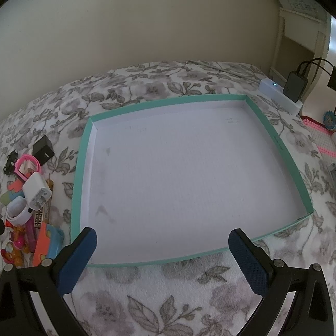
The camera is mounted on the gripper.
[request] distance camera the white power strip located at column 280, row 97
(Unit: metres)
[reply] 0.275 m
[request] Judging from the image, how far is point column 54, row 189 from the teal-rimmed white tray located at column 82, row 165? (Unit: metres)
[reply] 0.074 m
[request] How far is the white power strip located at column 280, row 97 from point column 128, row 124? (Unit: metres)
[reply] 0.341 m
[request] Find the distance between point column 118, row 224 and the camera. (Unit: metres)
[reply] 0.173 m
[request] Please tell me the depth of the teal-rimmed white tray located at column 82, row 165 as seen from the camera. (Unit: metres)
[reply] 0.199 m
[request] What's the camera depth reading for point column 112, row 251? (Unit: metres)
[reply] 0.156 m
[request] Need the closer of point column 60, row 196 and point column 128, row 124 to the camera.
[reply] point column 60, row 196
